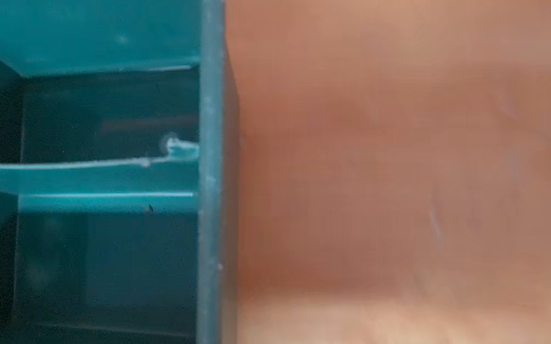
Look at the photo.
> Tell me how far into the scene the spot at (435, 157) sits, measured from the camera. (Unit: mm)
172 millimetres.
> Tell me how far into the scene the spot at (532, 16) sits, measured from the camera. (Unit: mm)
183 millimetres.
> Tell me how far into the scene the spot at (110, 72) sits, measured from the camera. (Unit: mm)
170 millimetres.
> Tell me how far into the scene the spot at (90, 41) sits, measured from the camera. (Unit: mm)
148 millimetres.
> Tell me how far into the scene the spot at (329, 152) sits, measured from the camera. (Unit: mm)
172 millimetres.
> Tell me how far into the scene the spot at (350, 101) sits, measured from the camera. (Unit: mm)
177 millimetres.
